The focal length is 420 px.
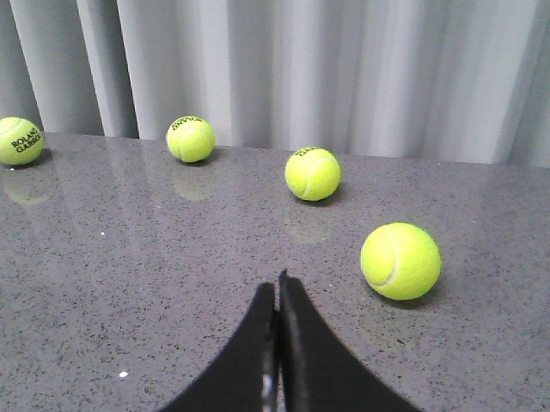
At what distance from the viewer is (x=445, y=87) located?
0.602 m

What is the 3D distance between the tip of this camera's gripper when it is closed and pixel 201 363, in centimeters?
22.4

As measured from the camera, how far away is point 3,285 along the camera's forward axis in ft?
1.281

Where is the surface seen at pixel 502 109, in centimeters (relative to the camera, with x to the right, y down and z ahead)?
(30.9, -12.1, 58.5)

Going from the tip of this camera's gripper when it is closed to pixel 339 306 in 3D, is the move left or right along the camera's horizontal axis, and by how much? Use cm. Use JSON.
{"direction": "right", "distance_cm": 5.2}

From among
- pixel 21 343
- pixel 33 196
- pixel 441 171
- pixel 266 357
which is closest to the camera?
pixel 266 357

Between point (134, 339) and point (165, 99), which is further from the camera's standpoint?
point (165, 99)

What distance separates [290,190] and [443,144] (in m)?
0.272

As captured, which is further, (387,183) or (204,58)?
(204,58)

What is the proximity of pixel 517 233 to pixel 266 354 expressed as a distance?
18.41 inches

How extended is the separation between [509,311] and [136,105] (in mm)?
593

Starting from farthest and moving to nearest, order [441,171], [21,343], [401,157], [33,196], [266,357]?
[401,157], [441,171], [33,196], [21,343], [266,357]

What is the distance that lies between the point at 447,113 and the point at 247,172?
0.998 feet

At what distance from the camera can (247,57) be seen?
62.5 centimetres

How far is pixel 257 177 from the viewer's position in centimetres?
59.0

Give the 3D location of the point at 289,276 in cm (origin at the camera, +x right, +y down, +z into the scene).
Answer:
(1.0, 7.3, 38.3)

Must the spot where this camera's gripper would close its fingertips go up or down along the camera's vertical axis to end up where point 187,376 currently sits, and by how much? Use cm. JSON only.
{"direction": "down", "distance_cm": 9.7}

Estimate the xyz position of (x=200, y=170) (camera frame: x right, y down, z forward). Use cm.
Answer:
(-11.3, -3.9, 61.0)

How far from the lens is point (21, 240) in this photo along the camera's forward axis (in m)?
0.453

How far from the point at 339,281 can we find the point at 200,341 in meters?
0.138

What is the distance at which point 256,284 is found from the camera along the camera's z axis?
39.0 cm

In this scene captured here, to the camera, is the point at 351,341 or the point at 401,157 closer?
the point at 351,341

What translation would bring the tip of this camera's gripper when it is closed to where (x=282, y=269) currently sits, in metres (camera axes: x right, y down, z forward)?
(0.003, 0.039, 0.291)

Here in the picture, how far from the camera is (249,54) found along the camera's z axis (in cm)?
62.4

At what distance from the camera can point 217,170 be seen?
610mm

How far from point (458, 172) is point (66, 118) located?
2.093 feet

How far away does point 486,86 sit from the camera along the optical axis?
1.905 feet
